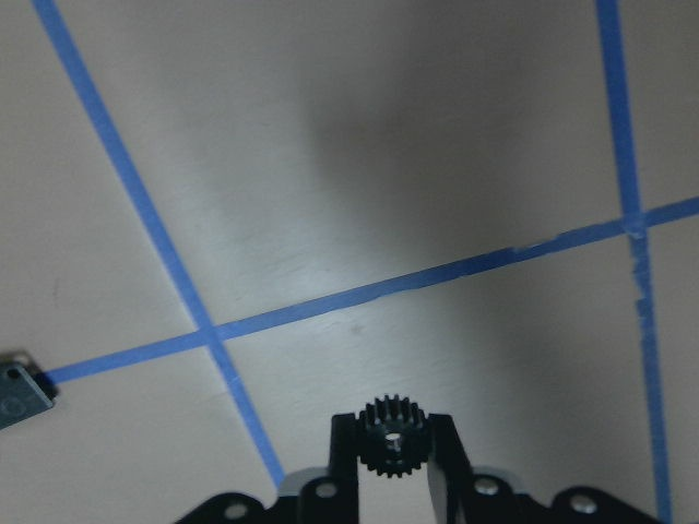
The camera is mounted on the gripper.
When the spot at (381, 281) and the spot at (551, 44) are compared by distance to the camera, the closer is the spot at (551, 44).
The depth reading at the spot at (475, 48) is 24 centimeters.
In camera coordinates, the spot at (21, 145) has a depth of 26 centimeters.
